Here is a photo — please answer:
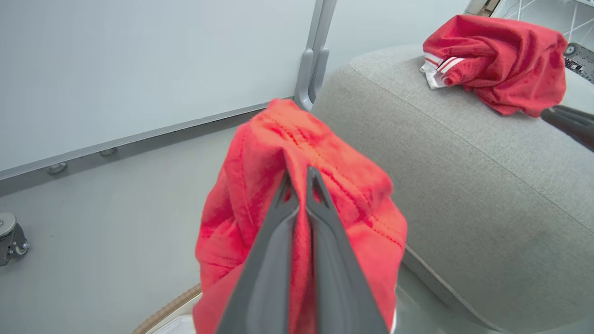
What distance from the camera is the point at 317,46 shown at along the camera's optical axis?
2.332ft

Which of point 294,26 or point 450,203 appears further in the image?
point 294,26

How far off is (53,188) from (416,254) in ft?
2.525

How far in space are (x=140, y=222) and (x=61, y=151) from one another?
0.718 ft

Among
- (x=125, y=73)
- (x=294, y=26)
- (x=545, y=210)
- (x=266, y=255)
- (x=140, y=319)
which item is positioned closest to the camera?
(x=266, y=255)

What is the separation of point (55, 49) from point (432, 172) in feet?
2.083

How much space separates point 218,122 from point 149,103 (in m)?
0.243

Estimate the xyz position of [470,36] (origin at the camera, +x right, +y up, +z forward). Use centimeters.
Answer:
(28.1, 21.1, 35.8)

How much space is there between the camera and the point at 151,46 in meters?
0.438

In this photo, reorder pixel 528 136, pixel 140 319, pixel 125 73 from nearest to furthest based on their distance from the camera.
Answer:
pixel 528 136
pixel 140 319
pixel 125 73

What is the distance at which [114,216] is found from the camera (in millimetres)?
479

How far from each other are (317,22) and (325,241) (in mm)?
732

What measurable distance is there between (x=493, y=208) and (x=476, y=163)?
2.57 inches

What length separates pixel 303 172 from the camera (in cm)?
9.0

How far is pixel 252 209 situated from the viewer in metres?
0.103

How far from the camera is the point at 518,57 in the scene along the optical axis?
31.2 centimetres

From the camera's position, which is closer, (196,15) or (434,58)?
(434,58)

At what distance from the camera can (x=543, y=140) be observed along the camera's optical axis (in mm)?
328

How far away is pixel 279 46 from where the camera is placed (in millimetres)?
625

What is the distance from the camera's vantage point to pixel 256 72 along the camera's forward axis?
0.636 meters

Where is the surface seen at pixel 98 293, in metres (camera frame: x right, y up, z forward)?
(-0.341, -0.218, 0.387)

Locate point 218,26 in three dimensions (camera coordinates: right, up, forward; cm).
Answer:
(-16.9, 30.6, 49.0)

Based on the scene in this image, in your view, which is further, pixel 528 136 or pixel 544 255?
pixel 528 136
